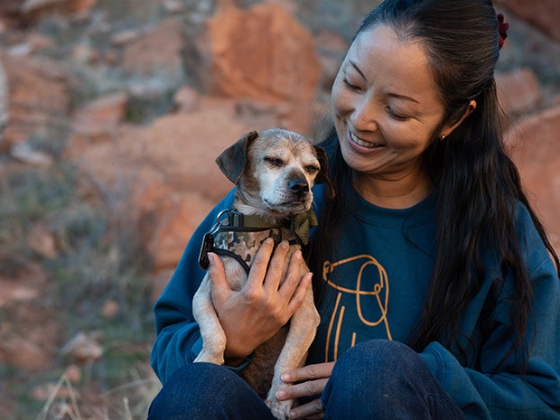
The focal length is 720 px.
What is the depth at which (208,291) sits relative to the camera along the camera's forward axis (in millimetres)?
2935

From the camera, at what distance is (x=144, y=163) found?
28.4ft

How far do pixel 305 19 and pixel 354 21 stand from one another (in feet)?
4.55

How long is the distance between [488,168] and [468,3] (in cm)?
67

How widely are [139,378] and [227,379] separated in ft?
11.0

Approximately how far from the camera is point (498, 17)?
9.97 feet

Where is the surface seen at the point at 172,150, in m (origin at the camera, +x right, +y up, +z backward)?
(-1.32, 0.73, -8.81)

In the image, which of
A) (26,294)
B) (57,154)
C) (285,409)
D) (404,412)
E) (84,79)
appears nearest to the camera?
(404,412)

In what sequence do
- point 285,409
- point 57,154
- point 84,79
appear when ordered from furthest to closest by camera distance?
point 84,79 → point 57,154 → point 285,409

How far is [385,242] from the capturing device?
2.97m

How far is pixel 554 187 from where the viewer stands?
7700 mm

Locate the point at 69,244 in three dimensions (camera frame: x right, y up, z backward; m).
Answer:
(-2.36, -0.38, -8.06)

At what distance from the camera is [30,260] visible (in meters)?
7.82

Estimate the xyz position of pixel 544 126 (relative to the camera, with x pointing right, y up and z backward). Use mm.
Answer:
(2884, 917, -7891)

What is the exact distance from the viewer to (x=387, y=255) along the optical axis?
294 centimetres

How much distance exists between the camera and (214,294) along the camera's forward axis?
2.86 m

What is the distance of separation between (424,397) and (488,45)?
4.78 ft

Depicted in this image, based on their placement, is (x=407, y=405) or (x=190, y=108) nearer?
(x=407, y=405)

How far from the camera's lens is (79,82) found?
40.9 feet

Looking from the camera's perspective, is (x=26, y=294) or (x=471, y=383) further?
(x=26, y=294)

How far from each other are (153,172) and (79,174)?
41.8 inches

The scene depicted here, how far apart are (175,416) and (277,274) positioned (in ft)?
2.35
